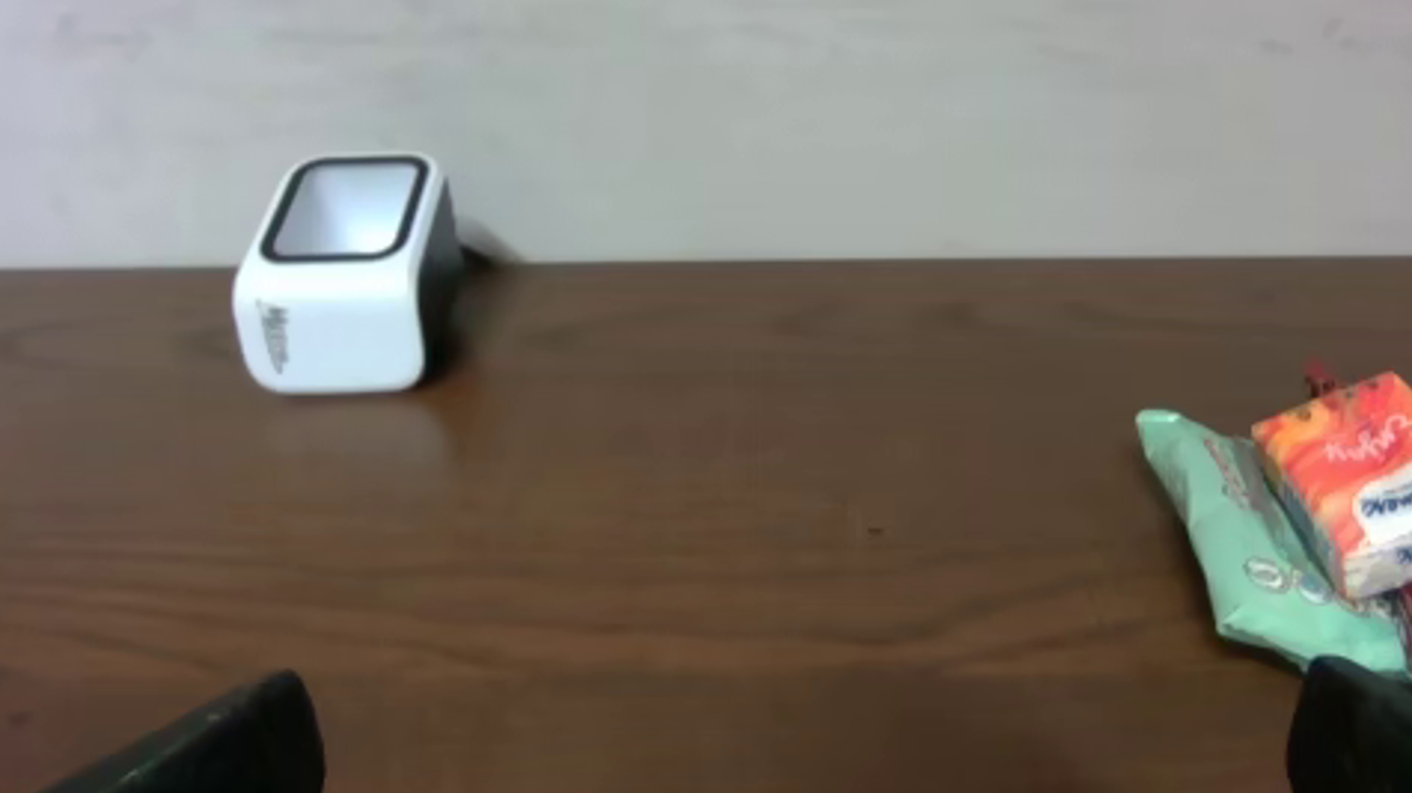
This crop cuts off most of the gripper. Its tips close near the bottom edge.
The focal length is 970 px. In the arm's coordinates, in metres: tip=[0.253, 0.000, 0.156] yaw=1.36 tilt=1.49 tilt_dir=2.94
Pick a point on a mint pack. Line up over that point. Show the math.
Mint pack: pixel (1247, 553)
Going straight down, the gripper lands: below the picture
Offset right in the picture ≈ 0.148 m
Offset up in the picture ≈ 0.195 m
Picture right, in the arm's axes = (cos(yaw), sin(yaw)) = (cos(1.36), sin(1.36)) = (0.209, 0.978)
Picture up, in the arm's axes = (-sin(yaw), cos(yaw)) = (-0.978, 0.209)
Move = offset right × picture right + offset up × picture up = 0.148 × (0.209, 0.978) + 0.195 × (-0.978, 0.209) = (-0.160, 0.185) m
Goal = tip + move = (0.253, 0.000) + (-0.160, 0.185) = (0.093, 0.185) m
Length of the move = √((-0.160)² + 0.185²) = 0.245 m
Lined up to begin with (within 0.02 m)? 0.245 ≥ 0.02, so no
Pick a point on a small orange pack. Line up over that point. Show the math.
Small orange pack: pixel (1377, 497)
Going straight down, the gripper lands: below the picture
Offset right in the picture ≈ 0.186 m
Offset up in the picture ≈ 0.193 m
Picture right, in the arm's axes = (cos(yaw), sin(yaw)) = (cos(1.36), sin(1.36)) = (0.209, 0.978)
Picture up, in the arm's axes = (-sin(yaw), cos(yaw)) = (-0.978, 0.209)
Move = offset right × picture right + offset up × picture up = 0.186 × (0.209, 0.978) + 0.193 × (-0.978, 0.209) = (-0.150, 0.222) m
Goal = tip + move = (0.253, 0.000) + (-0.150, 0.222) = (0.103, 0.222) m
Length of the move = √((-0.150)² + 0.222²) = 0.268 m
Lined up to begin with (within 0.02 m)? 0.268 ≥ 0.02, so no
